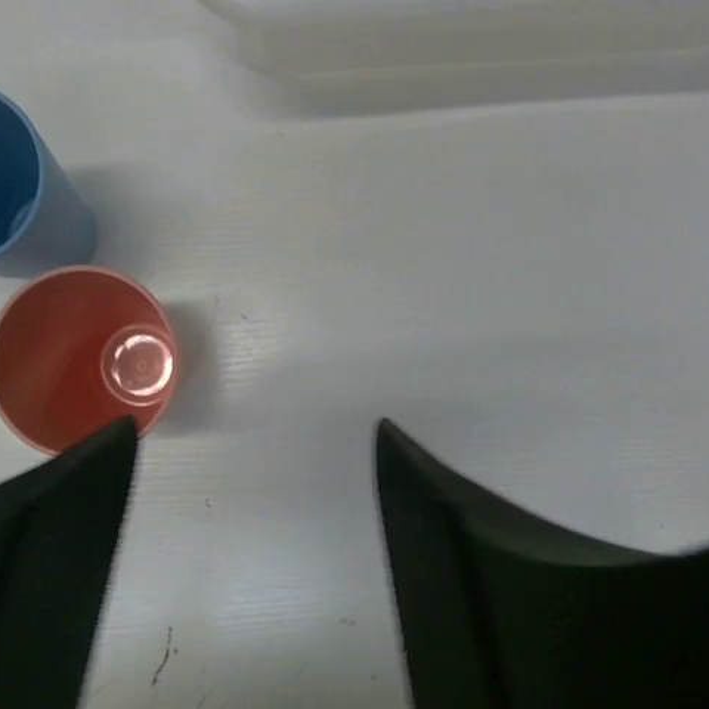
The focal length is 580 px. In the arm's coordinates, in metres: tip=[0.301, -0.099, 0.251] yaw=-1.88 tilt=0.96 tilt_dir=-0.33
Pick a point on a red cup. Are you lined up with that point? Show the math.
Red cup: at (80, 347)
Spot straight below the gripper: (254, 413)
Offset right in the picture ≈ -0.102 m
Offset up in the picture ≈ 0.037 m
Picture right, in the arm's axes = (cos(yaw), sin(yaw)) = (cos(-1.88), sin(-1.88)) = (-0.304, -0.953)
Picture up, in the arm's axes = (-sin(yaw), cos(yaw)) = (0.953, -0.304)
Move = offset right * picture right + offset up * picture up = -0.102 * (-0.304, -0.953) + 0.037 * (0.953, -0.304) = (0.066, 0.086) m
New position = tip + move = (0.301, -0.099) + (0.066, 0.086) = (0.367, -0.013) m
Length of the move = sqrt(0.066^2 + 0.086^2) = 0.108 m
Lined up (within 0.02 m)? 0.108 >= 0.02, so no
